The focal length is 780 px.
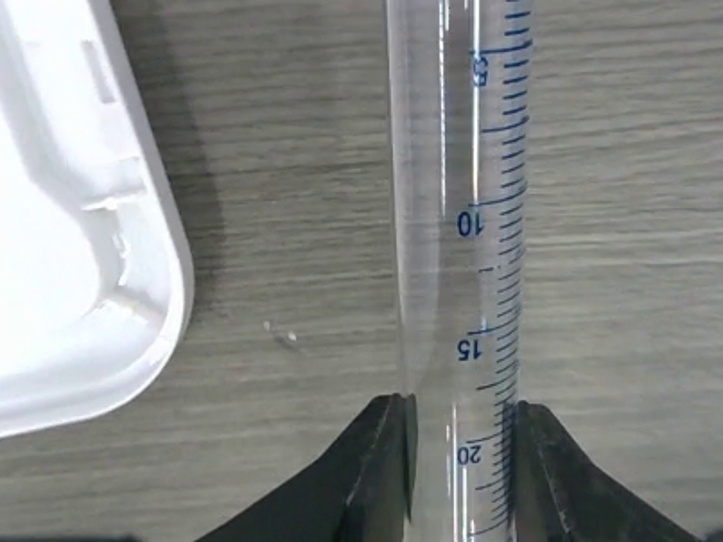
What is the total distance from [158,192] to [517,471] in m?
0.099

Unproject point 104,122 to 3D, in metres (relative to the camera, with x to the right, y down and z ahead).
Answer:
(-0.053, -0.031, 0.175)

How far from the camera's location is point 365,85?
0.180 meters

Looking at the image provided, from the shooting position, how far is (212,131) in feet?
0.607

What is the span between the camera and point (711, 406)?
19.4 centimetres

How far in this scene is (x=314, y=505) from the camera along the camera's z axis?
0.296 ft

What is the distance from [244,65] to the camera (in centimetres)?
18.1

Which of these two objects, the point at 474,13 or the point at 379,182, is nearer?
the point at 474,13

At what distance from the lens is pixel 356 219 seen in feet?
0.617

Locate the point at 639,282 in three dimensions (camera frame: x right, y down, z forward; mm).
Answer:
(70, 3, 187)

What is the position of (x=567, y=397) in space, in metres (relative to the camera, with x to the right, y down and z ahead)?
(0.054, 0.033, 0.197)

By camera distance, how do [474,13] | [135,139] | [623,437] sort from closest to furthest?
[474,13] < [135,139] < [623,437]

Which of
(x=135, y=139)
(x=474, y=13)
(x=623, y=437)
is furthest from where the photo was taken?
(x=623, y=437)

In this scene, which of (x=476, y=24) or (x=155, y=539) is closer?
(x=476, y=24)

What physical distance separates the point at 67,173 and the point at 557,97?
0.110 metres

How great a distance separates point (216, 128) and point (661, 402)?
0.130 metres

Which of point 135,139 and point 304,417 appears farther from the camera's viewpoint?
point 304,417

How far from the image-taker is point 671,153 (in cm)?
17.8

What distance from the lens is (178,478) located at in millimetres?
210

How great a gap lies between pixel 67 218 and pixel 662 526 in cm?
14.7

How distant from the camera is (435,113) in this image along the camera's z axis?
0.336ft

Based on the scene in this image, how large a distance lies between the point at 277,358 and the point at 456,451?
85 millimetres

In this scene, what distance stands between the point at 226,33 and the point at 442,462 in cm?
10.8
